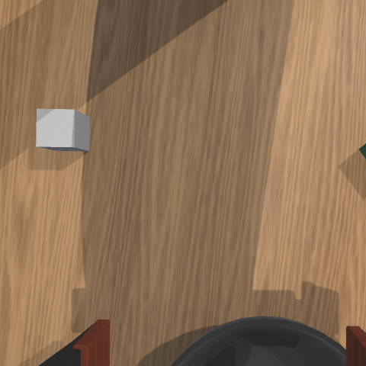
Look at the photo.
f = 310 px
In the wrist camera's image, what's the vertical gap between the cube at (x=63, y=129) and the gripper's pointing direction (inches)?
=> 4.2 up
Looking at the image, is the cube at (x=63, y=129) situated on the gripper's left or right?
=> left
